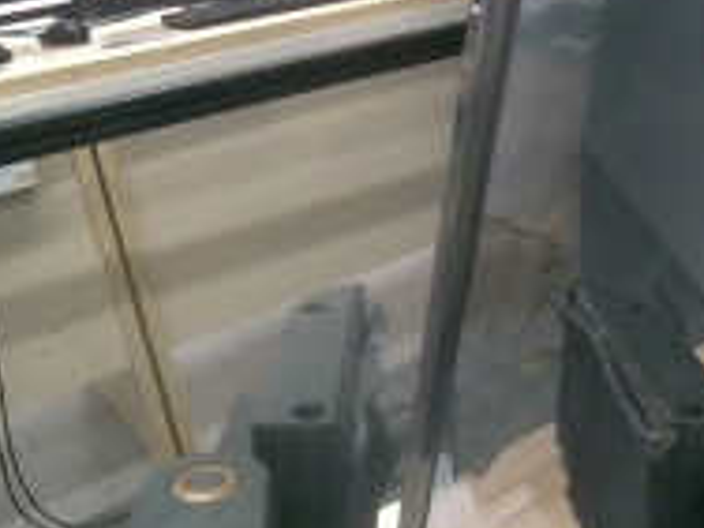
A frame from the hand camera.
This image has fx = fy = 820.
Query: Depth to the lid at [454, 267], please. (Unit: centimeters)
Result: 9.3
Query: Looking at this photo, what's the depth of the spot at pixel [76, 106] in centimeters?
Result: 85.8
Query: Camera distance of the spot at pixel [473, 237] in centimeters?
Result: 9.2
Query: depth from camera for the spot at pixel [361, 114]
(Unit: centimeters)
Result: 148.1
Query: Can you tell how far the spot at pixel [200, 159] is from the camera in centimeters?
Result: 135.3
